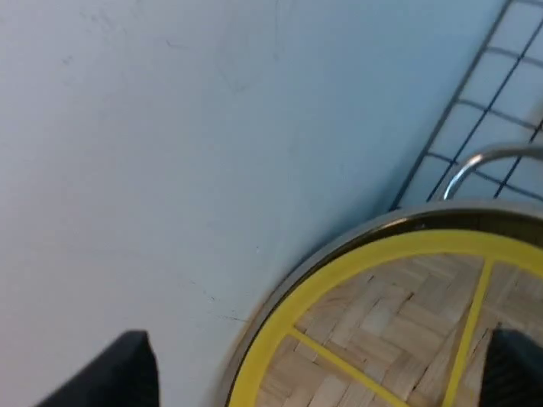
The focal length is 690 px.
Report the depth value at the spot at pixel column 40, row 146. Roughly 24 cm.
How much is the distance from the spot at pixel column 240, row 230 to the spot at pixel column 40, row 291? Roughly 11 cm.
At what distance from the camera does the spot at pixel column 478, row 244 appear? Roughly 36 cm.
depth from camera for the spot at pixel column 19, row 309 Roughly 26 cm.
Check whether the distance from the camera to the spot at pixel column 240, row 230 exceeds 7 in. Yes.
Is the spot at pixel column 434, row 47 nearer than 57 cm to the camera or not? Yes.
